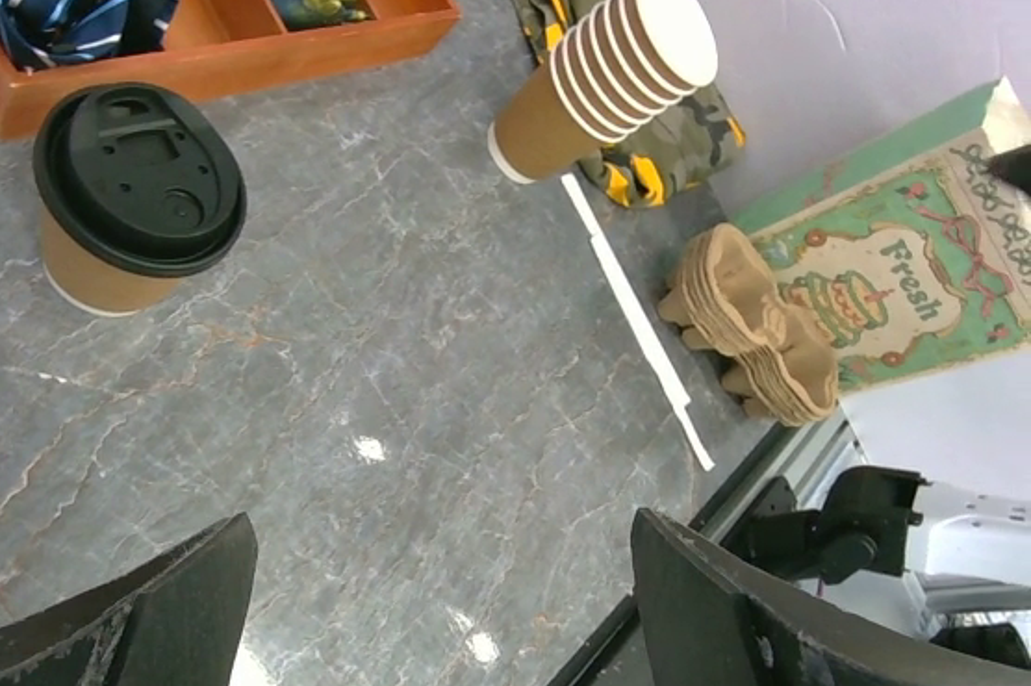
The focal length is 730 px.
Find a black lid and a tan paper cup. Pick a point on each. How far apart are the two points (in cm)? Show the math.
Black lid: pixel (138, 177), depth ≈ 30.5 cm
Tan paper cup: pixel (538, 139), depth ≈ 57.0 cm
Difference in the image plane ≈ 23.7 cm
Depth difference = 57.0 - 30.5 = 26.5 cm
Total distance = √(difference in the image plane² + depth difference²) = √(23.7² + 26.5²) = 35.6 cm
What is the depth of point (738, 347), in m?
0.67
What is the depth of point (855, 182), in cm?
64.1
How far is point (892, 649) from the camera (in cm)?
7.9
